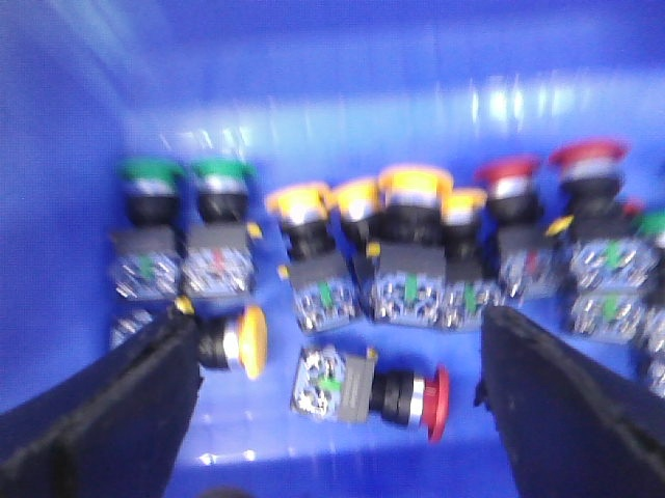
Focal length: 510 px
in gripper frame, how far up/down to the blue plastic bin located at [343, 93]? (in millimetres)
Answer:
up by 41mm
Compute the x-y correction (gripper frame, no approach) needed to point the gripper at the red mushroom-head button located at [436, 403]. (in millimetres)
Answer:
right by 56mm, down by 107mm
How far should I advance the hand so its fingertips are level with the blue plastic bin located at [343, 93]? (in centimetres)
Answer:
20.7cm
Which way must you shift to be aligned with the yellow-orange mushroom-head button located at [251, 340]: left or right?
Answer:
left
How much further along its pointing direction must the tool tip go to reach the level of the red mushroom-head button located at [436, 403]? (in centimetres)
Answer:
12.0cm
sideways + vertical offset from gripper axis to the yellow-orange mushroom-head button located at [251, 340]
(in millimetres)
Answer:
left by 39mm, down by 74mm
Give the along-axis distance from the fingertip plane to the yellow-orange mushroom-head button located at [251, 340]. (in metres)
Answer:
0.128m
